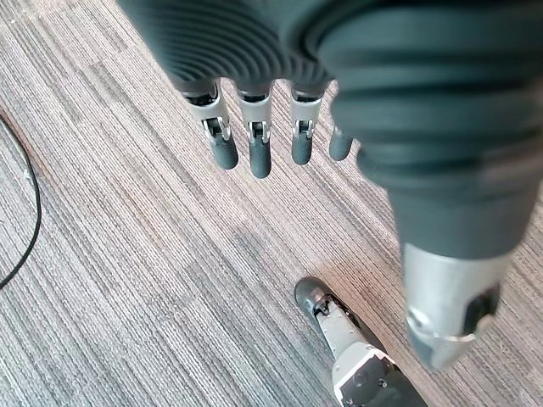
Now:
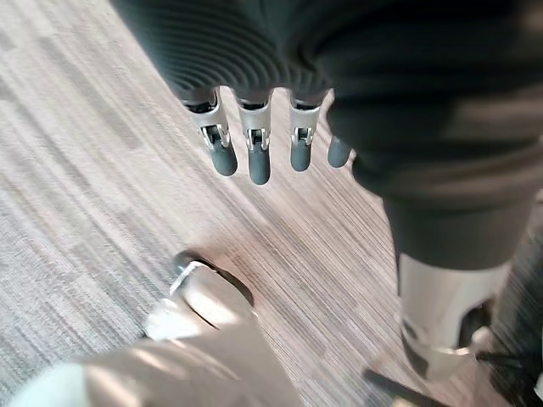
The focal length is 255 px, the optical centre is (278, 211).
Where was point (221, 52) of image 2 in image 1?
on the gripper
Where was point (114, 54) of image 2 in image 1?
hidden
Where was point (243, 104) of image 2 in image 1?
on the gripper
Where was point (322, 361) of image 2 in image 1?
out of view
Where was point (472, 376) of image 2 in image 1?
out of view
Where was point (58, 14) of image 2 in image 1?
hidden
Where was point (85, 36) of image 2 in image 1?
hidden
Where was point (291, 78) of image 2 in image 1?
on the gripper
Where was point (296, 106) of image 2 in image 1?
on the gripper
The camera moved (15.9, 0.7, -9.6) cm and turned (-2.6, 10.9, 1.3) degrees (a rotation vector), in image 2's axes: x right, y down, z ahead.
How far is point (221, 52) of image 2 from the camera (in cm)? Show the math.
Match in image 1: it moves with the camera, so can't triangulate
Depth ≈ 6.7 cm
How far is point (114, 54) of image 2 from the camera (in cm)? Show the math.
Match in image 1: hidden, so can't triangulate
Depth ≈ 55.6 cm
